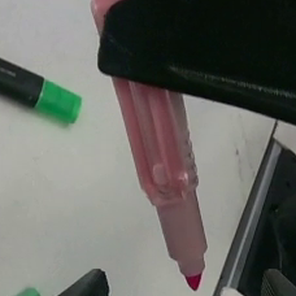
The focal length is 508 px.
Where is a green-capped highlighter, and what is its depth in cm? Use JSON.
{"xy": [5, 75], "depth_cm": 35.5}
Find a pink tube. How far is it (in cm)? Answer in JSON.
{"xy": [153, 125], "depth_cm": 10.7}
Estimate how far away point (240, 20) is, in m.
0.09
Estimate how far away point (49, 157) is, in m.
0.37
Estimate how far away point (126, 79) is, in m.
0.10
